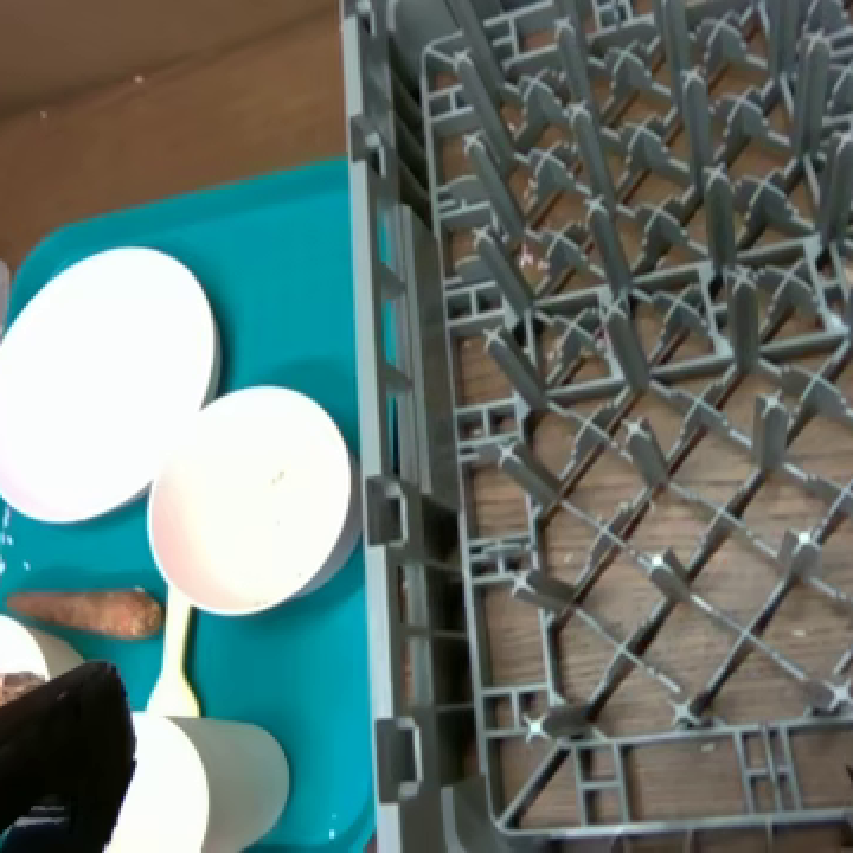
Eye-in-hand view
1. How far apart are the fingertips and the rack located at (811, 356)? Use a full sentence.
The rack located at (811, 356) lies roughly 13.0in from the fingertips.
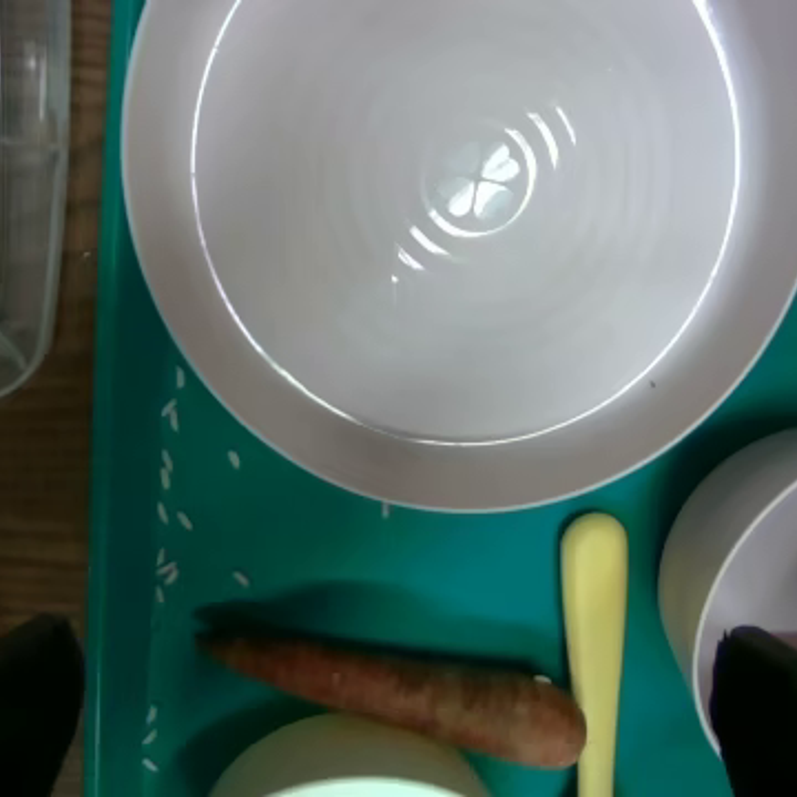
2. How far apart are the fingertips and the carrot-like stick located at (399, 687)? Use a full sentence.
The carrot-like stick located at (399, 687) lies roughly 5.4in from the fingertips.
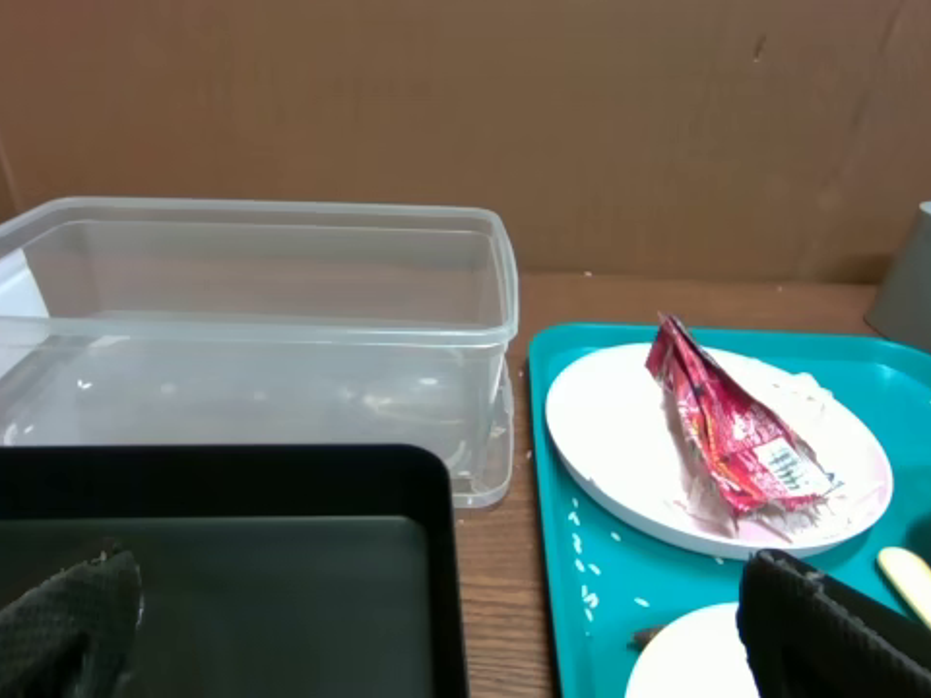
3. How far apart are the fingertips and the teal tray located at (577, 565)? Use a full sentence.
The teal tray located at (577, 565) lies roughly 8.9in from the fingertips.
